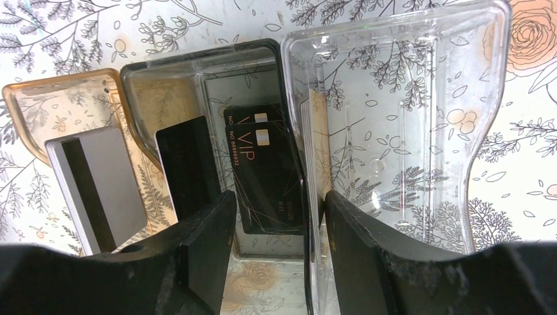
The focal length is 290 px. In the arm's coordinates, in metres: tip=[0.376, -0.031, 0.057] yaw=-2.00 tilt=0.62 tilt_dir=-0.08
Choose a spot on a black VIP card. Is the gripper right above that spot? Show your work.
Black VIP card: at (265, 174)
Where the gripper would land: (295, 170)
Gap right in the image ≈ -0.021 m
Gap up in the image ≈ -0.004 m
Image right, in the arm's axes = (cos(yaw), sin(yaw)) = (cos(-2.00), sin(-2.00)) = (-0.416, -0.909)
Image up, in the arm's axes = (-sin(yaw), cos(yaw)) = (0.909, -0.416)
Move = gap right · image right + gap up · image up = -0.021 · (-0.416, -0.909) + (-0.004) · (0.909, -0.416) = (0.005, 0.021) m
Goal = tip + move = (0.376, -0.031) + (0.005, 0.021) = (0.381, -0.010) m
Distance to move = √(0.005² + 0.021²) = 0.022 m
Lined up (within 0.02 m)? 0.022 ≥ 0.02, so no
